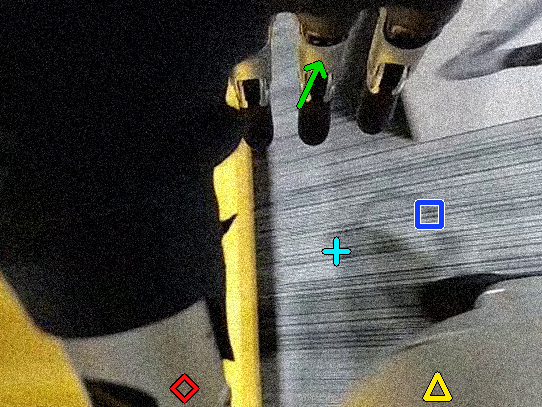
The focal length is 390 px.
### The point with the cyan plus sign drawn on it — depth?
60.2 cm

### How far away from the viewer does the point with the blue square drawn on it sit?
54.7 cm

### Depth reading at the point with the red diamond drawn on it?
7.3 cm

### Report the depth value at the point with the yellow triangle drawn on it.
10.8 cm

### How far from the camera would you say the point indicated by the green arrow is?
14.6 cm

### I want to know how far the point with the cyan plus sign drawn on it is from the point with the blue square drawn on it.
14.9 cm

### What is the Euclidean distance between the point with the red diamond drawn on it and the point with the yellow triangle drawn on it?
7.4 cm

